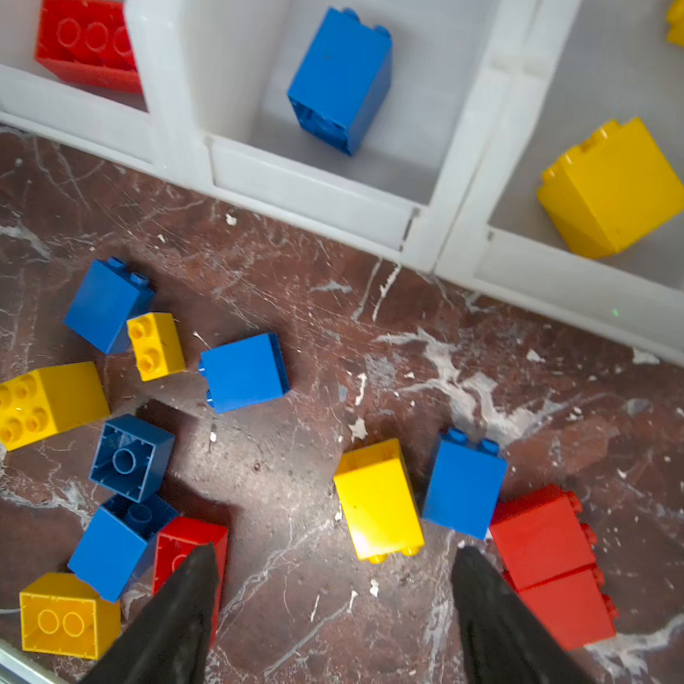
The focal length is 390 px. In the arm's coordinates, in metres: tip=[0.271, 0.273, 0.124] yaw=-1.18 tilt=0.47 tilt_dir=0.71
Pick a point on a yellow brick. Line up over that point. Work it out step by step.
Yellow brick: pixel (41, 404)
Spot straight below the gripper: (367, 440)
Offset right in the image ≈ -0.159 m
Offset up in the image ≈ 0.018 m
Image right, in the arm's axes = (cos(yaw), sin(yaw)) = (cos(-1.18), sin(-1.18)) = (0.381, -0.925)
Image up, in the arm's axes = (-sin(yaw), cos(yaw)) = (0.925, 0.381)
Move = offset right × image right + offset up × image up = -0.159 × (0.381, -0.925) + 0.018 × (0.925, 0.381) = (-0.044, 0.154) m
Goal = tip + move = (0.271, 0.273) + (-0.044, 0.154) = (0.227, 0.427) m
Distance to move = √((-0.044)² + 0.154²) = 0.160 m
Lined up before moving (within 0.02 m)? 0.160 ≥ 0.02, so no
